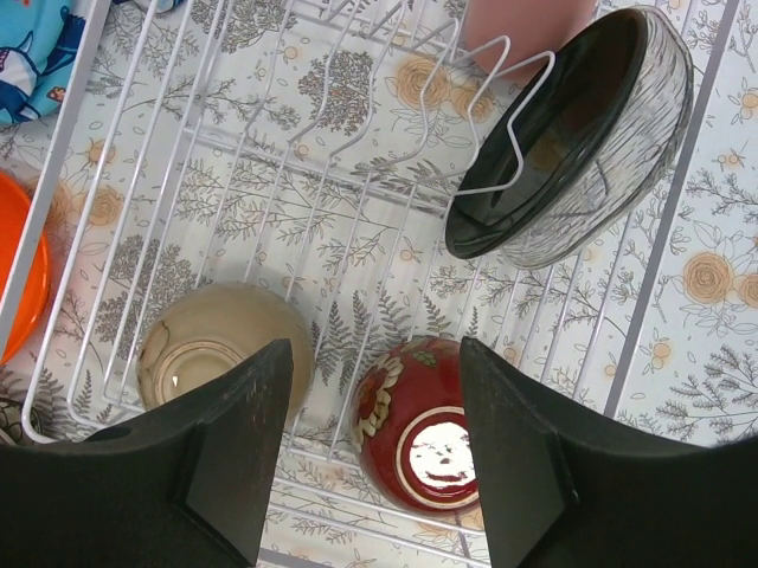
Taking the orange plate at pixel 14,201 as the fixed target, in which direction, right or left, must the glossy round black dish at pixel 590,59 travel within the frame?
Answer: left
Which way across the photo must the dish rack at pixel 380,272 be dragged so that it reaches the glossy round black dish at pixel 590,59? Answer right or left.
Answer: right
Please state whether the orange plate at pixel 14,201 is down or up from the glossy round black dish at pixel 590,59 in the image frame.
Answer: down
Which is true of the glossy round black dish at pixel 590,59 compared with the dish rack at pixel 380,272: it is farther from the camera, or it is closer to the camera?
Answer: closer
The glossy round black dish at pixel 590,59 won't move. To reach it, does the dish rack at pixel 380,272 go up or down in the image?
Answer: up
